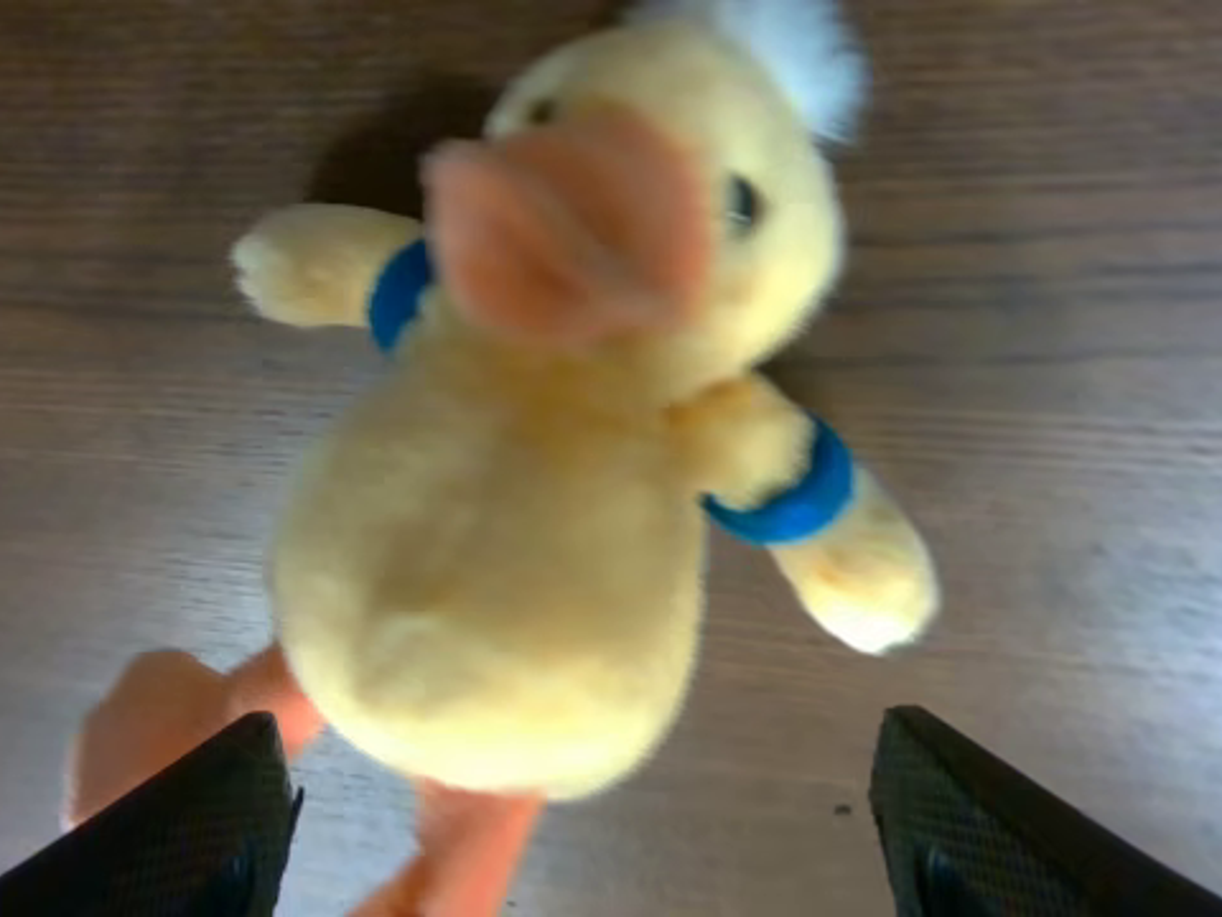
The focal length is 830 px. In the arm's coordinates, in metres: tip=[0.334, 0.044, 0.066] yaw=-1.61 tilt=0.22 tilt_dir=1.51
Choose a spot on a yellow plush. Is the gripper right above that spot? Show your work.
Yellow plush: at (490, 556)
Spot straight below the gripper: (601, 695)
Offset right in the picture ~ -0.015 m
Offset up in the picture ~ 0.016 m
Picture right, in the arm's axes = (cos(yaw), sin(yaw)) = (cos(-1.61), sin(-1.61)) = (-0.039, -0.999)
Picture up, in the arm's axes = (-sin(yaw), cos(yaw)) = (0.999, -0.039)
Move = offset right * picture right + offset up * picture up = -0.015 * (-0.039, -0.999) + 0.016 * (0.999, -0.039) = (0.017, 0.014) m
New position = tip + move = (0.334, 0.044) + (0.017, 0.014) = (0.351, 0.058) m
Length of the move = sqrt(0.017**2 + 0.014**2) = 0.022 m
Lined up (within 0.02 m)? 0.022 >= 0.02, so no
